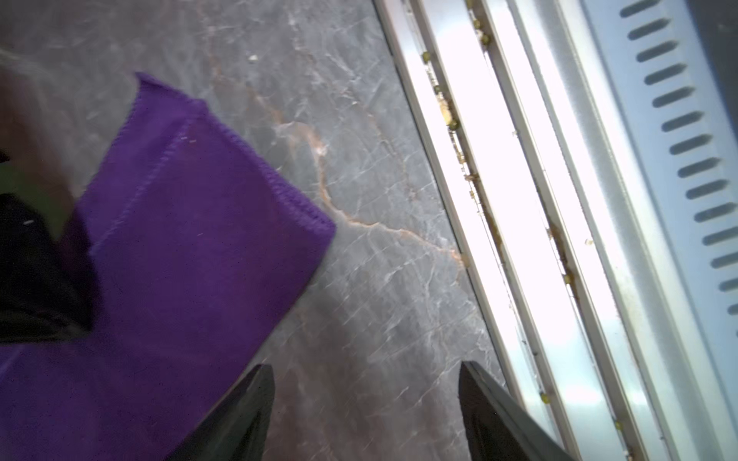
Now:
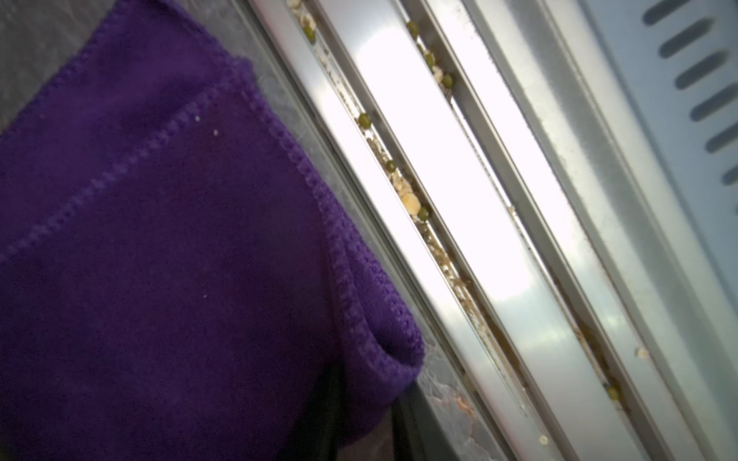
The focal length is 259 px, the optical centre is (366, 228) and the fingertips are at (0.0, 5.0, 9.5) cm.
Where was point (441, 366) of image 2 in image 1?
[444, 225]
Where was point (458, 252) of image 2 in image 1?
[472, 156]
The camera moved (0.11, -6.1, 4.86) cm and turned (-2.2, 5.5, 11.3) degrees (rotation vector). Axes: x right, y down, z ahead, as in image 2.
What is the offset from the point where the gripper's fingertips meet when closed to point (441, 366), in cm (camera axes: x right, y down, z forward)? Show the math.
Match in image 1: (444, 225)
Lens distortion: small
Without the rotation = (444, 225) rotated by (2.2, -5.5, -11.3) degrees = (415, 203)
Shift in y = 203 - 366 = -163 px
Pixels from centre = 203 - 228 = -25 px
Depth = (focal length · move down - pixels from centre · move ahead) / shift = (259 · (-6.1) - (-25) · 4.86) / (-163) = (-1579.9 - (-121.5)) / (-163) = -1458.4 / (-163) = 8.9 cm
Right of the camera ≈ 2.6 cm
Down from the camera ≈ 4.5 cm
From the fingertips = (right, down, depth) - fingertips = (2.6, 4.5, 8.9) - (0.0, 5.0, 9.5) = (2.6, -0.5, -0.6) cm
Between the fingers? maybe
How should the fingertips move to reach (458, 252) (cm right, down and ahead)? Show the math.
Match in image 1: (472, 156)
Lens distortion: small
Without the rotation = (472, 156) rotated by (2.2, -5.5, -11.3) degrees = (429, 131)
Shift in y = 131 - 252 = -121 px
Pixels from centre = 131 - 228 = -97 px
Depth = (focal length · move down - pixels from centre · move ahead) / shift = (259 · (-6.1) - (-97) · 4.86) / (-121) = (-1579.9 - (-471.42)) / (-121) = -1108.48 / (-121) = 9.2 cm
Right of the camera = (x - centre x) · depth / focal length = (458 - 366) · 9.2 / 259 = 3.3 cm
Down from the camera = (y - centre y) · depth / focal length = (252 - 228) · 9.2 / 259 = 0.9 cm
From the fingertips = (right, down, depth) - fingertips = (3.3, 0.9, 9.2) - (0.0, 5.0, 9.5) = (3.3, -4.1, -0.3) cm
Between the fingers? no
